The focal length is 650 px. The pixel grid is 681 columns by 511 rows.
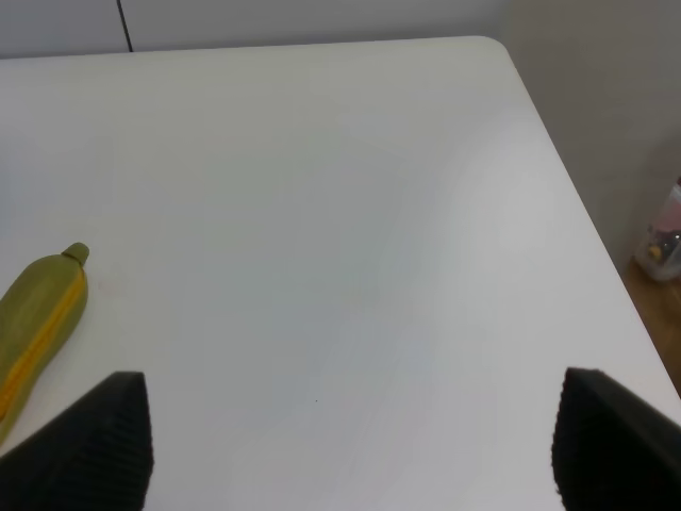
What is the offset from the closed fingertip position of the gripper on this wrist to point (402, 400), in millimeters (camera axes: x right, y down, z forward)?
(37, 65, 307)

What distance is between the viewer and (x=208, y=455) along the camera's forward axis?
1.316ft

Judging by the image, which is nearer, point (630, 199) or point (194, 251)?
point (194, 251)

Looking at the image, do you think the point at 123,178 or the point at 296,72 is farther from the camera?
the point at 296,72

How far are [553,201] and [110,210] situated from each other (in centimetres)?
37.0

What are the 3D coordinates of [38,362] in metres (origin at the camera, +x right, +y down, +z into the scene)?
(-0.196, 0.069, 0.423)

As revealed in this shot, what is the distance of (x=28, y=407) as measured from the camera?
1.381 feet

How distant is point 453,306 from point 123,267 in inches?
9.88

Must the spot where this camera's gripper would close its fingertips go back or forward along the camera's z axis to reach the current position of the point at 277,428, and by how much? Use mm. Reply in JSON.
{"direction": "forward", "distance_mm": 293}

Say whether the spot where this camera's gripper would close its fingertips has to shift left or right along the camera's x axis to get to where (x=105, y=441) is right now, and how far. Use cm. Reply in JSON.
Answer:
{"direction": "left", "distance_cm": 3.8}

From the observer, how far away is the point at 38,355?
421 mm

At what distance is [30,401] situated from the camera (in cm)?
42.4

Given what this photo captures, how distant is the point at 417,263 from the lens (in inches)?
19.89

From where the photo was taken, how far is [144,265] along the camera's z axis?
19.63 inches

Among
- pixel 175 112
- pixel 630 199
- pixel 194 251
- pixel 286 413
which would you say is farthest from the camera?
pixel 630 199

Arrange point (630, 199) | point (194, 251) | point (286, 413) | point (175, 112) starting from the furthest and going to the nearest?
point (630, 199) → point (175, 112) → point (194, 251) → point (286, 413)

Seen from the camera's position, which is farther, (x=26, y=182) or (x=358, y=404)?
(x=26, y=182)

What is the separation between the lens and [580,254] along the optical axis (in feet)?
1.688

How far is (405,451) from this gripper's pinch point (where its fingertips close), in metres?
0.301

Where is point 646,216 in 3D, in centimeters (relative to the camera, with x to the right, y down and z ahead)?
(51.4, -6.7, 110.8)

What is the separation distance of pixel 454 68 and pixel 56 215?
0.413m

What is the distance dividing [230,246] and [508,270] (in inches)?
8.58

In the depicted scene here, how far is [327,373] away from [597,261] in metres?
0.233

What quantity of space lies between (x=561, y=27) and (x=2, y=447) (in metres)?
0.714

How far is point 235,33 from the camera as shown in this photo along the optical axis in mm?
683

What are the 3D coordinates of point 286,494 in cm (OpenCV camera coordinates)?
(-3.3, 14.1, 38.6)

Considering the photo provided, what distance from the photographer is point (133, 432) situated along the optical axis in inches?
4.30
